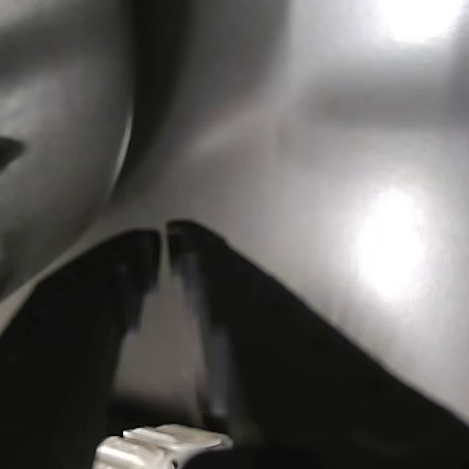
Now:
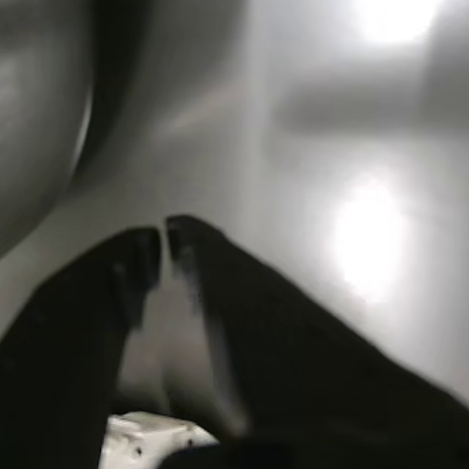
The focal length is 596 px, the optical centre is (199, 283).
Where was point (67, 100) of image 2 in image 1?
[108, 117]
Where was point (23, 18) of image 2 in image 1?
[65, 38]
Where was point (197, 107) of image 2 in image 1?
[232, 123]
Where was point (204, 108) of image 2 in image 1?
[239, 124]
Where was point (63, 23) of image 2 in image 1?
[102, 44]
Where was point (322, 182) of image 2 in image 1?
[352, 193]
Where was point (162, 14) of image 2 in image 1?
[196, 34]
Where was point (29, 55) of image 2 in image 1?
[71, 74]
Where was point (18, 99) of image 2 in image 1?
[62, 116]
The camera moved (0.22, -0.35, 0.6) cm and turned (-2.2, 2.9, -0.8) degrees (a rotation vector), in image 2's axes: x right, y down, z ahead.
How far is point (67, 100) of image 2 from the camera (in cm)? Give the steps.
Match in image 1: (108, 117)
Lens distortion: too large to triangulate
Depth ≈ 13.4 cm
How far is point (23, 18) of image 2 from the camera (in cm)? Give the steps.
Match in image 1: (65, 38)
Lens distortion: too large to triangulate
Depth ≈ 11.1 cm
